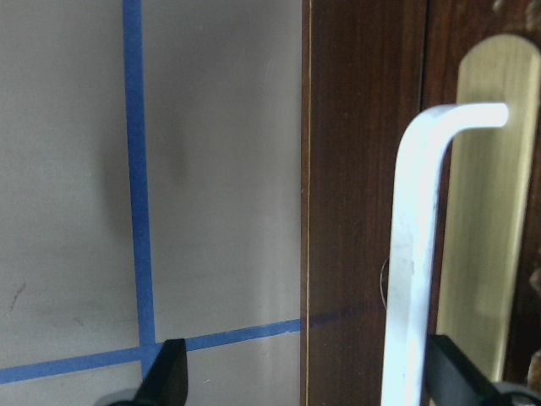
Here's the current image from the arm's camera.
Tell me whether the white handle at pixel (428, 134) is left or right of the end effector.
right
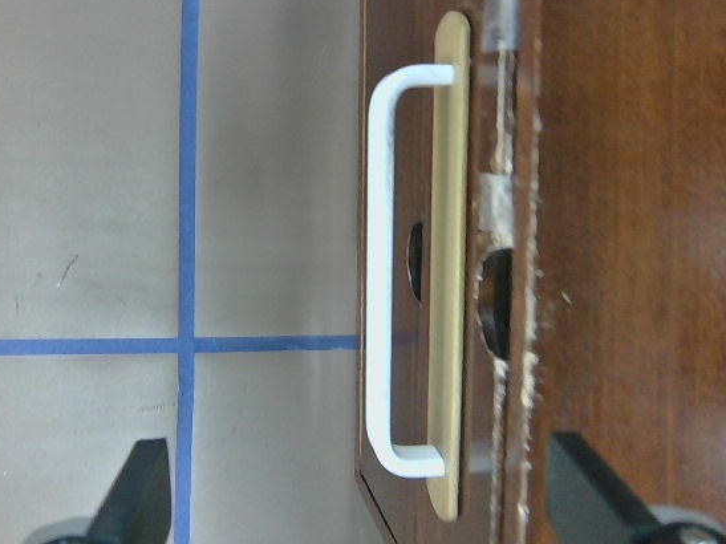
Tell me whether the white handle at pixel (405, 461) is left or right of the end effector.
right
